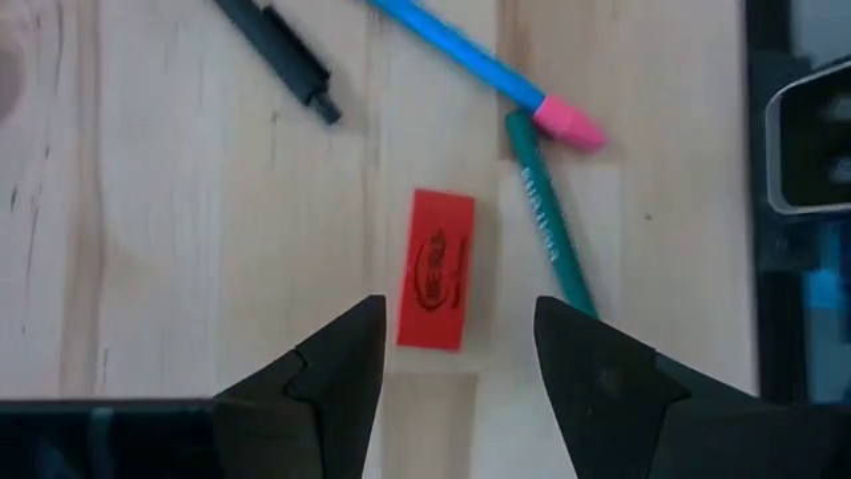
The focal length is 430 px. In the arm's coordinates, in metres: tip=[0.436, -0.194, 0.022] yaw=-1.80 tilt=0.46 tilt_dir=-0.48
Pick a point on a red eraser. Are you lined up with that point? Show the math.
Red eraser: at (432, 308)
Going straight down, the gripper lands at: (450, 312)
Error right in the picture ≈ -0.006 m
Error up in the picture ≈ 0.002 m
Picture right, in the arm's axes = (cos(yaw), sin(yaw)) = (cos(-1.80), sin(-1.80)) = (-0.227, -0.974)
Picture up, in the arm's axes = (-sin(yaw), cos(yaw)) = (0.974, -0.227)
Move = error right · picture right + error up · picture up = -0.006 · (-0.227, -0.974) + 0.002 · (0.974, -0.227) = (0.003, 0.005) m
Goal = tip + move = (0.436, -0.194) + (0.003, 0.005) = (0.439, -0.189) m
Length of the move = √(0.003² + 0.005²) = 0.006 m
Lined up (within 0.02 m)? 0.006 < 0.02, so yes
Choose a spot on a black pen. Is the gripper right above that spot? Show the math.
Black pen: at (297, 65)
Going straight down, the gripper lands at: (450, 312)
Error right in the picture ≈ -0.049 m
Error up in the picture ≈ 0.077 m
Picture right, in the arm's axes = (cos(yaw), sin(yaw)) = (cos(-1.80), sin(-1.80)) = (-0.227, -0.974)
Picture up, in the arm's axes = (-sin(yaw), cos(yaw)) = (0.974, -0.227)
Move = error right · picture right + error up · picture up = -0.049 · (-0.227, -0.974) + 0.077 · (0.974, -0.227) = (0.086, 0.030) m
Goal = tip + move = (0.436, -0.194) + (0.086, 0.030) = (0.522, -0.164) m
Length of the move = √(0.086² + 0.030²) = 0.091 m
Lined up (within 0.02 m)? 0.091 ≥ 0.02, so no
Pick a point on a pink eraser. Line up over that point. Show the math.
Pink eraser: at (560, 119)
Going straight down, the gripper lands at: (450, 312)
Error right in the picture ≈ 0.036 m
Error up in the picture ≈ 0.063 m
Picture right, in the arm's axes = (cos(yaw), sin(yaw)) = (cos(-1.80), sin(-1.80)) = (-0.227, -0.974)
Picture up, in the arm's axes = (-sin(yaw), cos(yaw)) = (0.974, -0.227)
Move = error right · picture right + error up · picture up = 0.036 · (-0.227, -0.974) + 0.063 · (0.974, -0.227) = (0.053, -0.049) m
Goal = tip + move = (0.436, -0.194) + (0.053, -0.049) = (0.489, -0.243) m
Length of the move = √(0.053² + (-0.049)²) = 0.072 m
Already lined up (within 0.02 m)? 0.072 ≥ 0.02, so no
